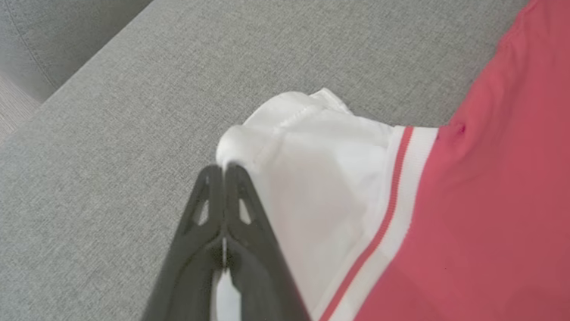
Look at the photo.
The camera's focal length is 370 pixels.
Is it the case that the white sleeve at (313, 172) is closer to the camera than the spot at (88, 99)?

Yes.

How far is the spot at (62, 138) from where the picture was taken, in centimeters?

The depth is 20.8 cm.

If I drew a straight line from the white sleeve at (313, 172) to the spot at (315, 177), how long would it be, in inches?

Somewhere around 0.1 in.

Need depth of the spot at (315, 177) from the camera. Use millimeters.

It's about 173 mm away.

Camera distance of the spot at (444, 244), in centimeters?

About 18.0 cm.

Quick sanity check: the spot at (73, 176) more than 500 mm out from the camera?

No.

